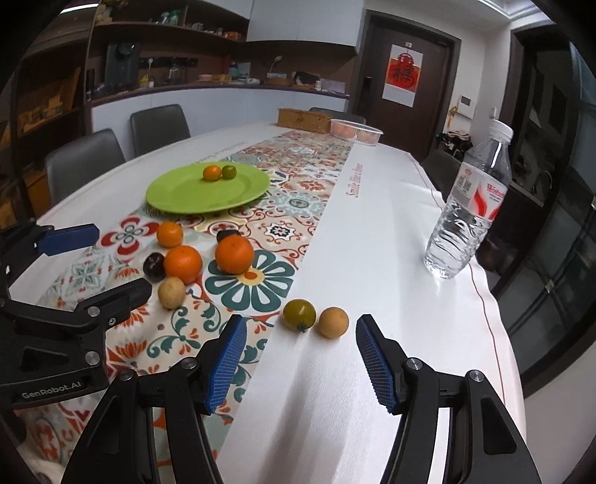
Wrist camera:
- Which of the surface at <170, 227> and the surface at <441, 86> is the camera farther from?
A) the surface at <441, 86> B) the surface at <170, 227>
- A
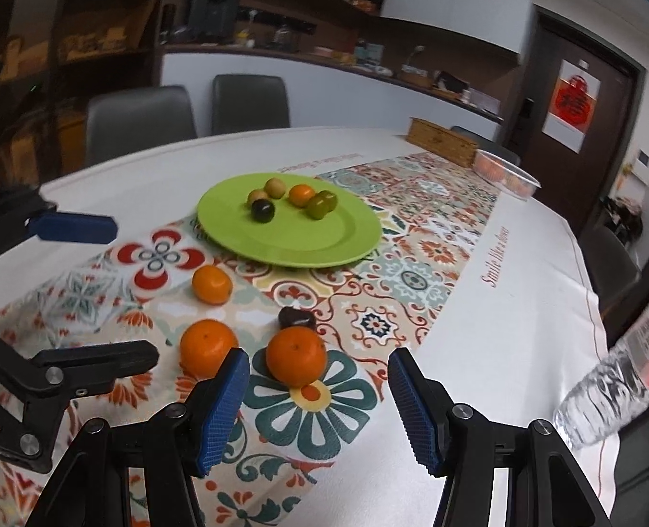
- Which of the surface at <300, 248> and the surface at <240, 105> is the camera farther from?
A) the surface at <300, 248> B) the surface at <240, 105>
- B
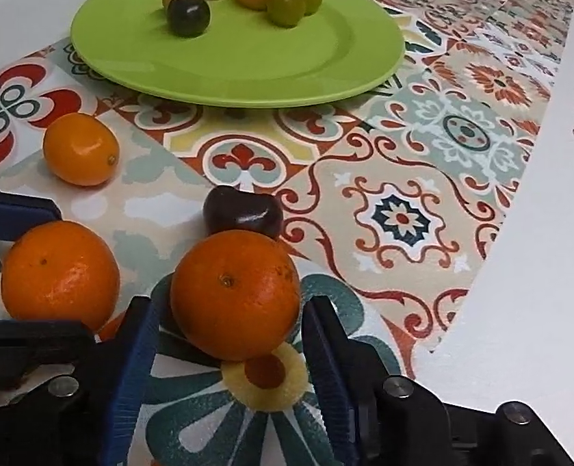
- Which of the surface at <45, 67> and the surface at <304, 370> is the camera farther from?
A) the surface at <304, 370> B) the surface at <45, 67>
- B
